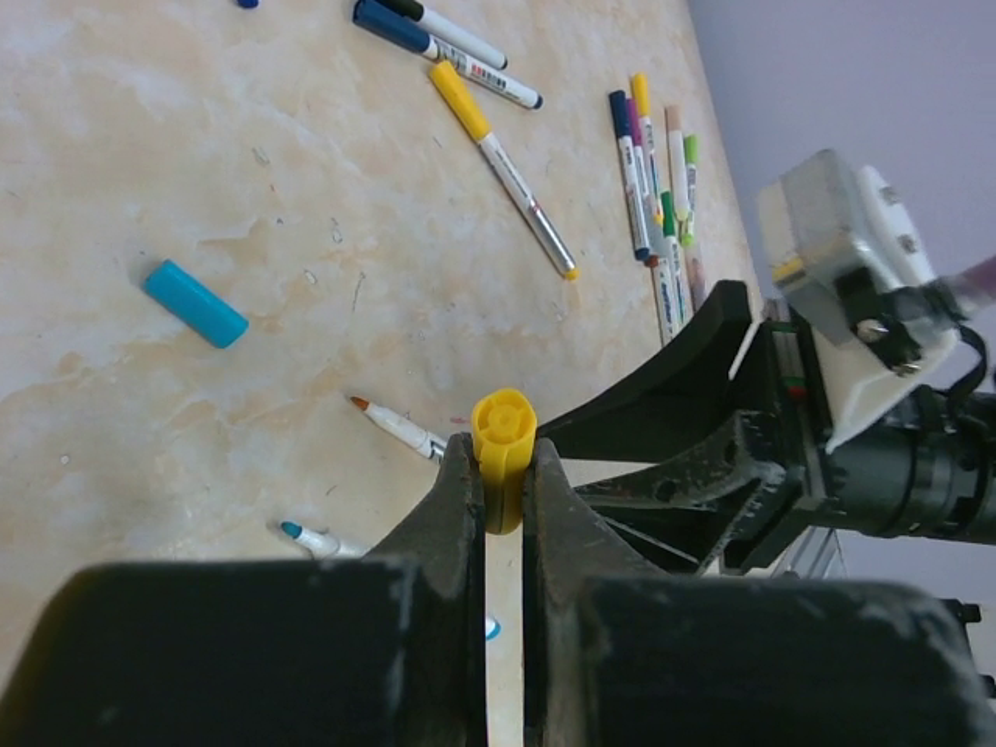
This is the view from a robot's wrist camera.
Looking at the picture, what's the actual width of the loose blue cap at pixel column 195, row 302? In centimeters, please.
1.3 centimeters.

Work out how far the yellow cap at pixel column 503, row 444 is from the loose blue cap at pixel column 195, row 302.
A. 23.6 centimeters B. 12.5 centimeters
B.

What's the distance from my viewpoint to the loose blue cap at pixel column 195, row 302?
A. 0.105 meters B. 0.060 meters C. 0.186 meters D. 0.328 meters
C.

